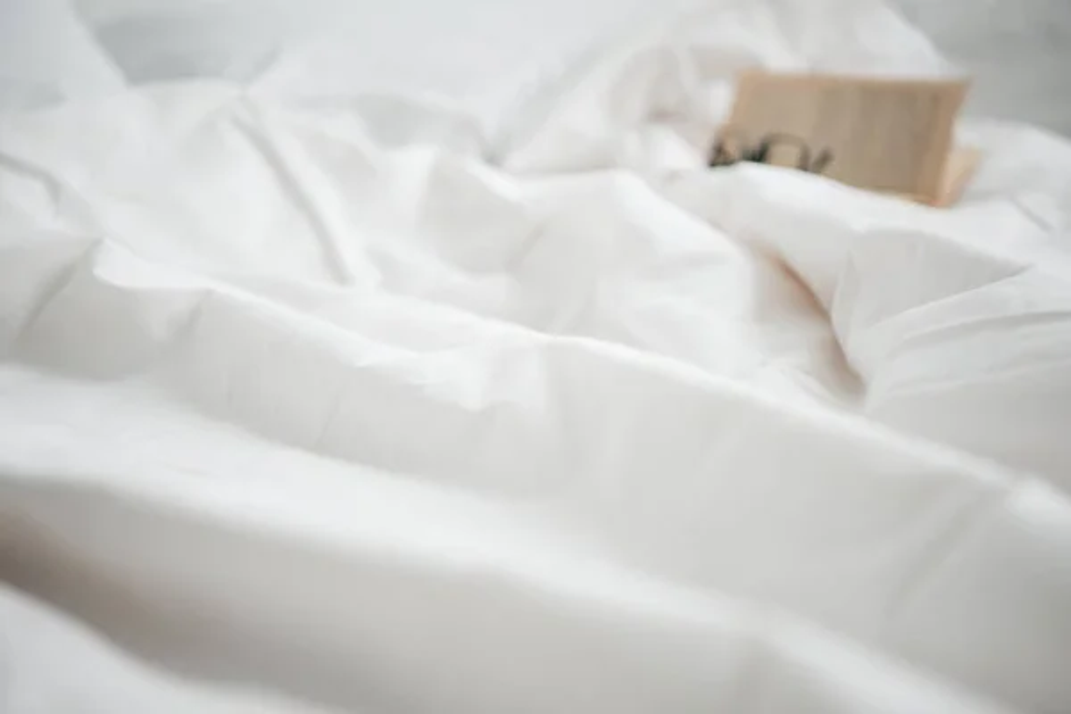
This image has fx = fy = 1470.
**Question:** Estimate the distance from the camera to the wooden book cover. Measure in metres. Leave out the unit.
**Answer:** 1.262

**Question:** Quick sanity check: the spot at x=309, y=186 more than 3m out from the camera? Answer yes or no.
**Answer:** No

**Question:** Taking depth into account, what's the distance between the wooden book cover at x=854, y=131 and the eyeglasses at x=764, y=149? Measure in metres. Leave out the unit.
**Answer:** 0.079

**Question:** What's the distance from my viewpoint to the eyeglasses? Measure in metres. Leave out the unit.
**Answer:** 1.259

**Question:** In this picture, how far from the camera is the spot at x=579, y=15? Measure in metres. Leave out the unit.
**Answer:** 1.474

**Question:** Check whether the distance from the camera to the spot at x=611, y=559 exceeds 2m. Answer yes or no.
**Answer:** No

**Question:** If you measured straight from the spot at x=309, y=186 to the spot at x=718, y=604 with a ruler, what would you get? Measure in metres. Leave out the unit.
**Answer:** 0.500

